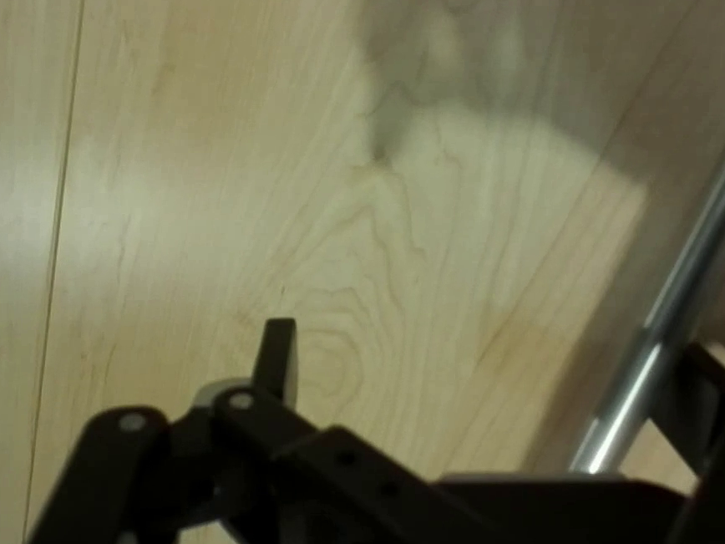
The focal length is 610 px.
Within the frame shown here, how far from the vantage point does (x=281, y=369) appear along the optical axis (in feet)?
0.42

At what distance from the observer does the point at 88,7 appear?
0.33 meters

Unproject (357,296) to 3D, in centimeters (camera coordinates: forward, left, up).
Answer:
(22.8, 0.2, -0.9)

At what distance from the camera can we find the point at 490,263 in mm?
191

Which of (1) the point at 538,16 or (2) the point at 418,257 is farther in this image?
(2) the point at 418,257

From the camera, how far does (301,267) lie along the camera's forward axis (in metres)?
0.24

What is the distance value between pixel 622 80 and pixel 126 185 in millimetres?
252

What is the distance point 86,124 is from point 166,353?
14.0cm

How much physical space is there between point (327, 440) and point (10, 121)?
0.41 m

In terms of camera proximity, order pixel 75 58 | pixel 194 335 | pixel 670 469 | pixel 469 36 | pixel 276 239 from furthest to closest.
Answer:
pixel 75 58 → pixel 194 335 → pixel 276 239 → pixel 469 36 → pixel 670 469

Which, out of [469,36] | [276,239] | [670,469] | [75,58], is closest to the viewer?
[670,469]

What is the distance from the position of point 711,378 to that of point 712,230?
33mm

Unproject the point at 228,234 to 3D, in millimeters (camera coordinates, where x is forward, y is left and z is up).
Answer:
(273, 60, 17)

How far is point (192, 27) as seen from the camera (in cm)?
27.4

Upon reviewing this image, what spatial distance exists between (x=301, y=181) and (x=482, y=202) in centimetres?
8.0

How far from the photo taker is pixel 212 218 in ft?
0.92

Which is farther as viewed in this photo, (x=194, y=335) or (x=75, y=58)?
(x=75, y=58)

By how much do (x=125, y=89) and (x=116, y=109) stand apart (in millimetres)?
14

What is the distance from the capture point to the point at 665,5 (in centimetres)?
15.4

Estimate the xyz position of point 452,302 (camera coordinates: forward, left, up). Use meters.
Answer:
(0.201, -0.029, -0.010)

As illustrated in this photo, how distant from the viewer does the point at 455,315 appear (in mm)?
201

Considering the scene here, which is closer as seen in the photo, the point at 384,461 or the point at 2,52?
the point at 384,461

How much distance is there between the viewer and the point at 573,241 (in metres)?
0.17
